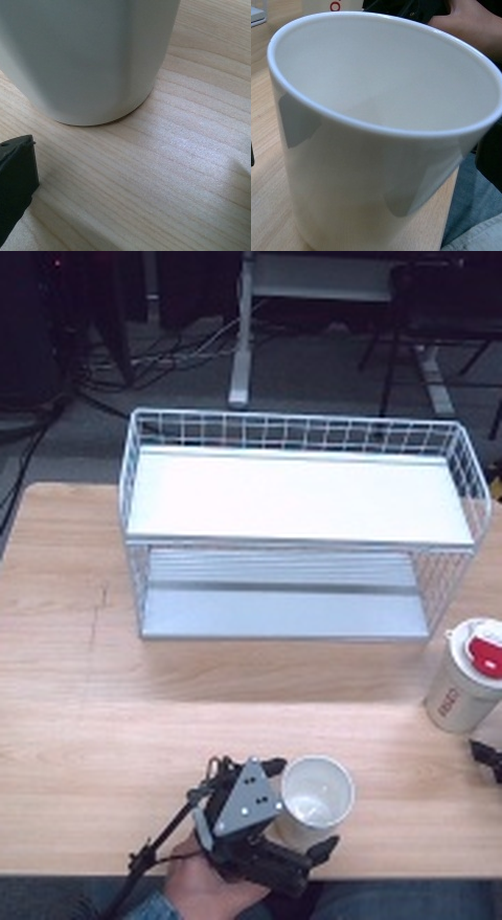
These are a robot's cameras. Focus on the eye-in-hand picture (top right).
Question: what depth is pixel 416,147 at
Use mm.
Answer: 53 mm

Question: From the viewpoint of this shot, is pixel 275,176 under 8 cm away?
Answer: no

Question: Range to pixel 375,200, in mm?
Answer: 71 mm

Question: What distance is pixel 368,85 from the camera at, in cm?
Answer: 11.6 cm

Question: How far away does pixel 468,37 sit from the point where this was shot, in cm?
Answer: 29.6 cm

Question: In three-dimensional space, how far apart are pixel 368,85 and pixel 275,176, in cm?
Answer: 8.8 cm

